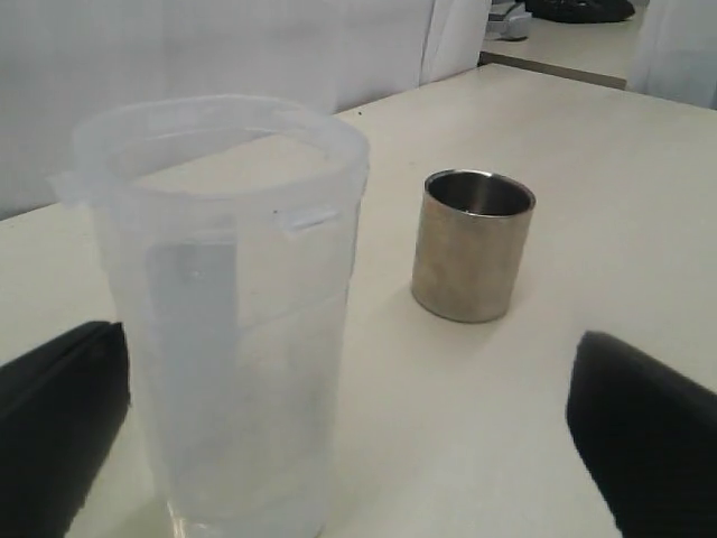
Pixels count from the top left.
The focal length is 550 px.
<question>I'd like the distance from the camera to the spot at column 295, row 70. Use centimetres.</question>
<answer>about 64.2 centimetres</answer>
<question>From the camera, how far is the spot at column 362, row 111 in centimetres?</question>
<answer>about 73.4 centimetres</answer>
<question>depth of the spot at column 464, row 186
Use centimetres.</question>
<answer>about 37.9 centimetres</answer>
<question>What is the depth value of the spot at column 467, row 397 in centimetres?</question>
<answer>about 29.9 centimetres</answer>
